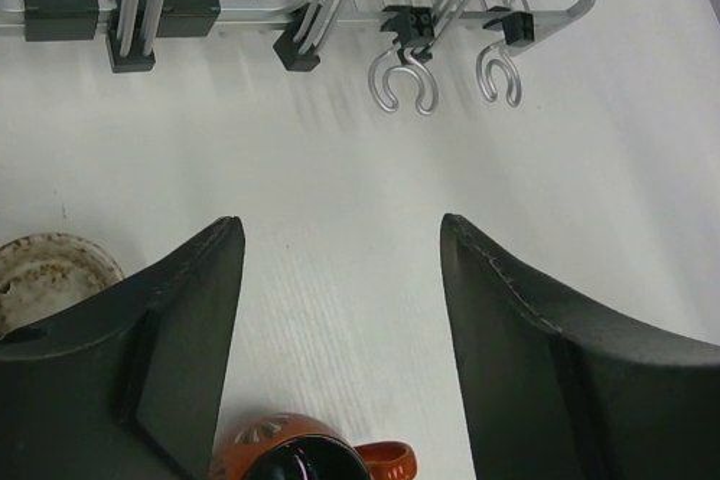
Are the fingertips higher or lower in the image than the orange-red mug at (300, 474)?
Higher

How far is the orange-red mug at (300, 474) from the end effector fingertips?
About 205 mm

